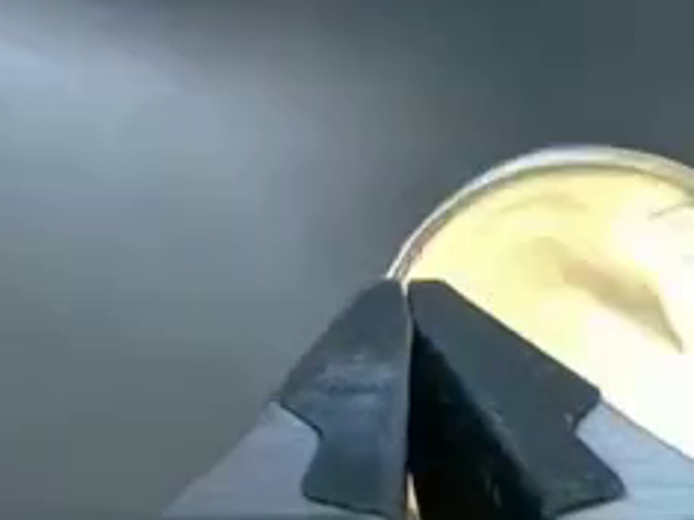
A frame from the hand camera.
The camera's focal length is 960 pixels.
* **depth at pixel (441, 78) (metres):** 0.214
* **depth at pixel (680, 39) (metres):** 0.205
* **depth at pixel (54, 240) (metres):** 0.236
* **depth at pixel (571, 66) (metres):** 0.209
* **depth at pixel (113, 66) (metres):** 0.226
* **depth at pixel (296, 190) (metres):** 0.224
